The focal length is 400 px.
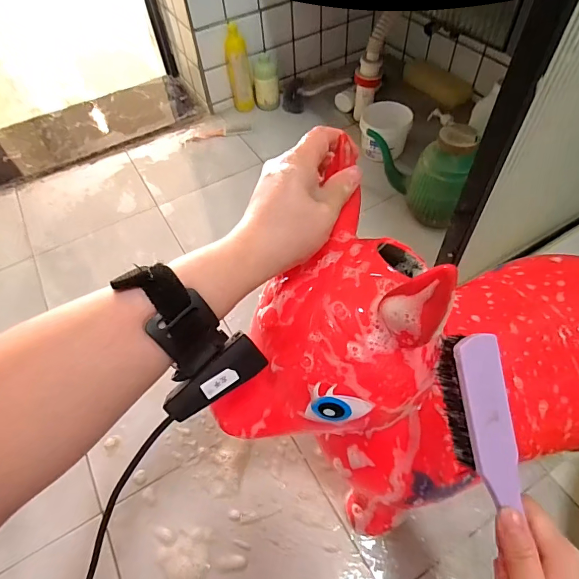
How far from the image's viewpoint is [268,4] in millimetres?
1037

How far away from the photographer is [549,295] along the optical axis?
1.462 feet

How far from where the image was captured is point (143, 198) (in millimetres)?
985

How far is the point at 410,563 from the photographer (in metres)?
0.536

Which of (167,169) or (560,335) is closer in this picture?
(560,335)

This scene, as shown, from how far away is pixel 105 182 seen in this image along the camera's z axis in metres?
1.030

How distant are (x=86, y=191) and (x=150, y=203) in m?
0.177

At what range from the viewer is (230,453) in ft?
2.075

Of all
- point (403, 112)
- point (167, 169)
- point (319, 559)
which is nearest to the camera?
point (319, 559)

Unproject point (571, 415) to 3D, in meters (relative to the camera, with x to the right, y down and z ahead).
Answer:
(0.297, 0.133, 0.420)

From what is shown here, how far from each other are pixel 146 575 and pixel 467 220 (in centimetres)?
65.2

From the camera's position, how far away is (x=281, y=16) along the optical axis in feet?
3.546

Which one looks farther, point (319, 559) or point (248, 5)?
point (248, 5)

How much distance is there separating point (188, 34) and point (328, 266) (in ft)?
3.372

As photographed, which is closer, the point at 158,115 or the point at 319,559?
the point at 319,559

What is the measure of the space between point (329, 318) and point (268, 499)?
0.443 m

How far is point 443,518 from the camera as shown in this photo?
55.0 cm

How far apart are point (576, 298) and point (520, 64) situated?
251 mm

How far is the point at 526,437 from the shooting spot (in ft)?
1.362

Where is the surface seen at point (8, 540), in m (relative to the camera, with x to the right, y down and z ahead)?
(-0.396, 0.354, 0.561)

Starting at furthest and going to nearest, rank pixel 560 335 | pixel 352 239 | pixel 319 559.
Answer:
1. pixel 319 559
2. pixel 560 335
3. pixel 352 239

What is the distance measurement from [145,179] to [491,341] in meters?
0.952

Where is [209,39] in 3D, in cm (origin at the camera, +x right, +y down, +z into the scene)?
(-20.7, -64.7, 103.0)
